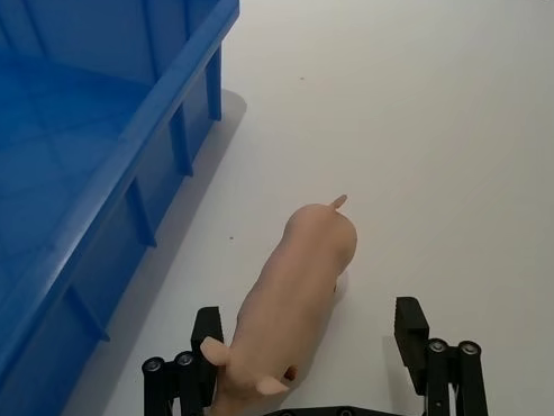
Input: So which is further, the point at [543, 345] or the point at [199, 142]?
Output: the point at [199, 142]
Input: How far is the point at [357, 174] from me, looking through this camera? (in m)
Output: about 0.253 metres
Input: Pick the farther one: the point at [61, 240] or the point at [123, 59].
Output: the point at [123, 59]
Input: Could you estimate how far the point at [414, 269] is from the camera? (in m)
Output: about 0.217 metres
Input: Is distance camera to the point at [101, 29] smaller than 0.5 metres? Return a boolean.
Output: true
